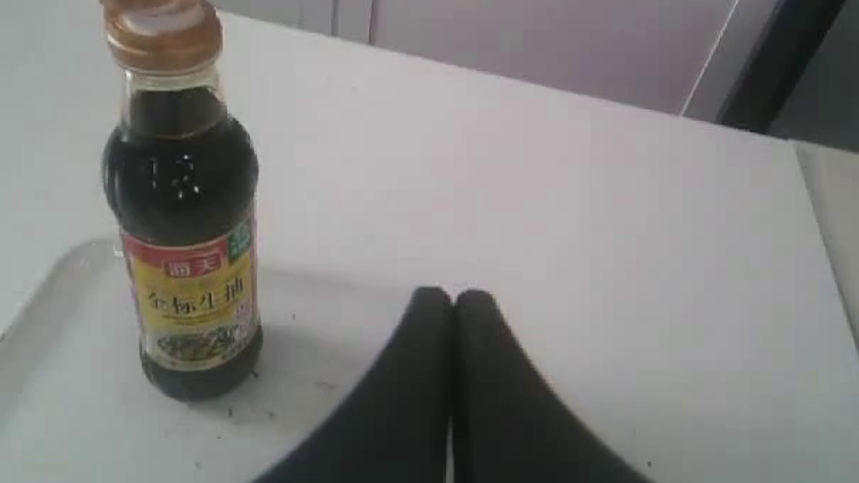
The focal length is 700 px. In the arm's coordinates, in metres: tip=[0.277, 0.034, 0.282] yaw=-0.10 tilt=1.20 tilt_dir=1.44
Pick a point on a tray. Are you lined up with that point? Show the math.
Tray: at (100, 452)
Going straight down, the gripper lands: below the image
Offset right in the image ≈ -0.157 m
Offset up in the image ≈ 0.109 m
Image right, in the arm's axes = (cos(yaw), sin(yaw)) = (cos(-0.10), sin(-0.10)) = (0.995, -0.100)
Image up, in the arm's axes = (-sin(yaw), cos(yaw)) = (0.100, 0.995)
Move = offset right × image right + offset up × image up = -0.157 × (0.995, -0.100) + 0.109 × (0.100, 0.995) = (-0.145, 0.124) m
Goal = tip + move = (0.277, 0.034) + (-0.145, 0.124) = (0.132, 0.158) m
Length of the move = √((-0.145)² + 0.124²) = 0.191 m
Lined up (within 0.02 m)? 0.191 ≥ 0.02, so no
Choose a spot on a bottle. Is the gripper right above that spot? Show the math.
Bottle: at (181, 166)
Going straight down, the gripper lands: below the image
Offset right in the image ≈ -0.103 m
Offset up in the image ≈ 0.152 m
Image right, in the arm's axes = (cos(yaw), sin(yaw)) = (cos(-0.10), sin(-0.10)) = (0.995, -0.100)
Image up, in the arm's axes = (-sin(yaw), cos(yaw)) = (0.100, 0.995)
Move = offset right × image right + offset up × image up = -0.103 × (0.995, -0.100) + 0.152 × (0.100, 0.995) = (-0.087, 0.162) m
Goal = tip + move = (0.277, 0.034) + (-0.087, 0.162) = (0.190, 0.196) m
Length of the move = √((-0.087)² + 0.162²) = 0.184 m
Lined up (within 0.02 m)? 0.184 ≥ 0.02, so no
